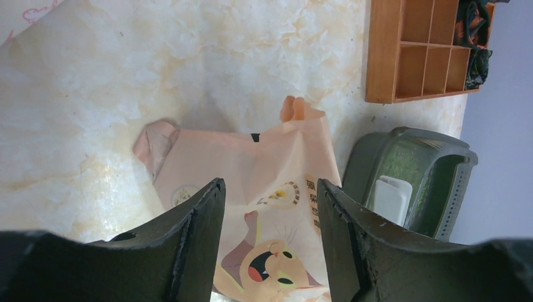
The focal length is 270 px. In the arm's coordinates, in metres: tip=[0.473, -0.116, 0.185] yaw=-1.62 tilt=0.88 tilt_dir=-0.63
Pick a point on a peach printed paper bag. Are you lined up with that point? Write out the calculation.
Peach printed paper bag: at (271, 165)
Where the gripper would land, going straight down: (205, 156)
Gap right in the picture ≈ 0.029 m
Gap up in the picture ≈ 0.000 m
Picture right, in the arm's axes = (cos(yaw), sin(yaw)) = (cos(-1.62), sin(-1.62)) = (-0.049, -0.999)
Picture up, in the arm's axes = (-sin(yaw), cos(yaw)) = (0.999, -0.049)
Move = gap right · picture right + gap up · picture up = 0.029 · (-0.049, -0.999) + 0.000 · (0.999, -0.049) = (-0.001, -0.029) m
Target = tip + move = (0.473, -0.116) + (-0.001, -0.029) = (0.472, -0.145) m
Length of the move = √((-0.001)² + (-0.029)²) = 0.029 m
Lined up (within 0.02 m)? 0.029 ≥ 0.02, so no
